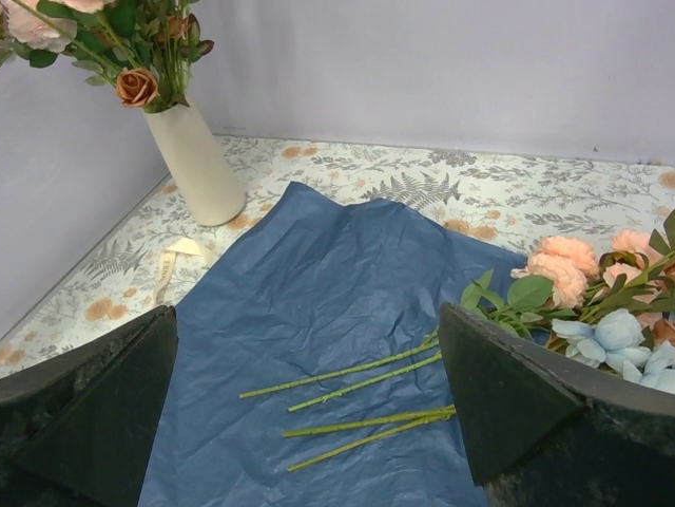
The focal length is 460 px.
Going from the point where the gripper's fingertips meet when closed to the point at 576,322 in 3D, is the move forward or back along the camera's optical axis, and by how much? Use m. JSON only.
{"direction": "forward", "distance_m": 0.289}

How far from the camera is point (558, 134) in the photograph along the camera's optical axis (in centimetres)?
69.8

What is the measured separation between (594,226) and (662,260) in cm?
16.8

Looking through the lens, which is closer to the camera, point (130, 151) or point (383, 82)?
point (383, 82)

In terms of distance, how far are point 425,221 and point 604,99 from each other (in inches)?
11.70

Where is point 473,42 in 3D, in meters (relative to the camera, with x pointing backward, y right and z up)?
(-0.657, 0.190, 0.297)

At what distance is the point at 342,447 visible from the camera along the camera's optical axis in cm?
46.6

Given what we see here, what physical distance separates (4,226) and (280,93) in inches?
21.68

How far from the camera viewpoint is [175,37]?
22.54 inches

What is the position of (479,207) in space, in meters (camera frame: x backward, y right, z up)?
(-0.670, 0.203, 0.066)

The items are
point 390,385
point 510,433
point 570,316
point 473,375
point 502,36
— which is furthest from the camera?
point 502,36

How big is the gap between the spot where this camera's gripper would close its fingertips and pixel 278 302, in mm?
471

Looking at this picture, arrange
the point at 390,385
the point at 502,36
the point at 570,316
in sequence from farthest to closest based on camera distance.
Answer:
the point at 502,36 > the point at 390,385 > the point at 570,316

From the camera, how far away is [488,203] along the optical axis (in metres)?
0.673

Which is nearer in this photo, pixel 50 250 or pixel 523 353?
pixel 523 353

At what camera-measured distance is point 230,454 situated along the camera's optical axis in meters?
0.487

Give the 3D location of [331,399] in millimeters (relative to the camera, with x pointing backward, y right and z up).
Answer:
(-509, -7, -164)

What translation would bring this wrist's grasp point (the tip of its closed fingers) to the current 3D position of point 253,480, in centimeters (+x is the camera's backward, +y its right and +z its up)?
(-31.3, -7.7, -21.4)

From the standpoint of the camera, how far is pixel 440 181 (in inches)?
28.74

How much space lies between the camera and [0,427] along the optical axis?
62 millimetres

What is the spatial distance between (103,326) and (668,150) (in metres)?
0.845

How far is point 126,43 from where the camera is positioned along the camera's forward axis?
53.8 centimetres

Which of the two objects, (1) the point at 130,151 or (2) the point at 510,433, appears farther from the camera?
(1) the point at 130,151

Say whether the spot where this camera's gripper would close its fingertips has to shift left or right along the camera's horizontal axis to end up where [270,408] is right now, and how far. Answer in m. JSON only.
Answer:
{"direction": "left", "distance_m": 0.067}

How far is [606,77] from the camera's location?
61.5 cm

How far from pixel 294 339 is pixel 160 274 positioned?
0.940 feet

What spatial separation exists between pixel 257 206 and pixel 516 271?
0.450m
